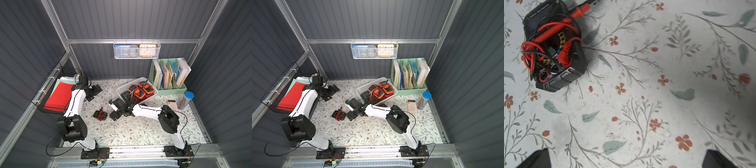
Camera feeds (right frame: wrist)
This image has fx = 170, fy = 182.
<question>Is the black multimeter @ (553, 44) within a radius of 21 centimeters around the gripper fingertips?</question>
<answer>Yes</answer>
